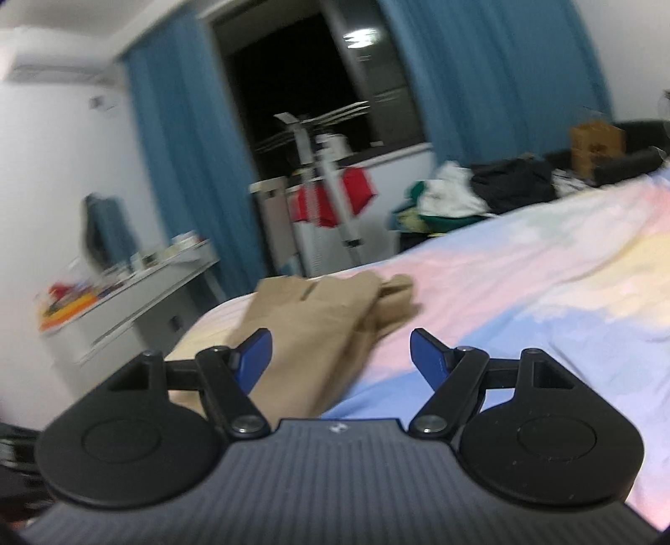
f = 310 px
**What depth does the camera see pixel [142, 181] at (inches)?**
About 86.0 in.

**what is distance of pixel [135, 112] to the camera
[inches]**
About 80.5 in.

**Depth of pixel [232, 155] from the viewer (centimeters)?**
About 214.6 cm.

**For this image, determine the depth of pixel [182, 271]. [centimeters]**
About 184.2 cm.

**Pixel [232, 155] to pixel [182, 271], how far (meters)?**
About 0.943 m.

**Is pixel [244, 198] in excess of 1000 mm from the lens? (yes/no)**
Yes.

